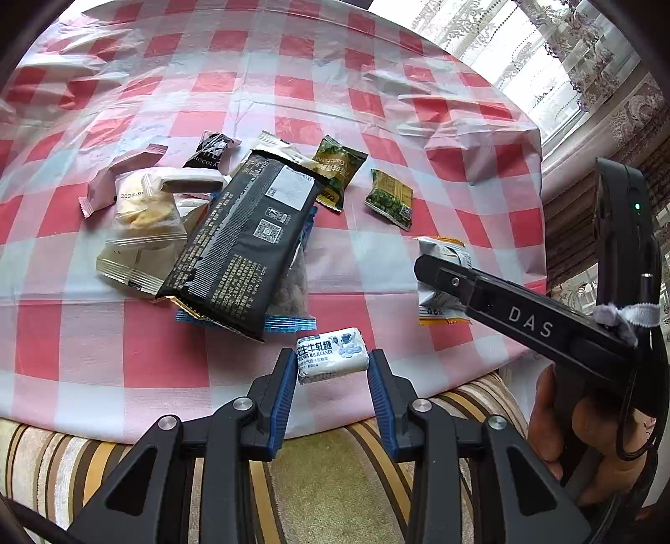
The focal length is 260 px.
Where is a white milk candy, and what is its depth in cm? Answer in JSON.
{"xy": [332, 356], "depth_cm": 11.5}
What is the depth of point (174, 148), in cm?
18.1
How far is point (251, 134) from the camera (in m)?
0.22
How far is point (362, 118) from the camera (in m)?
0.30
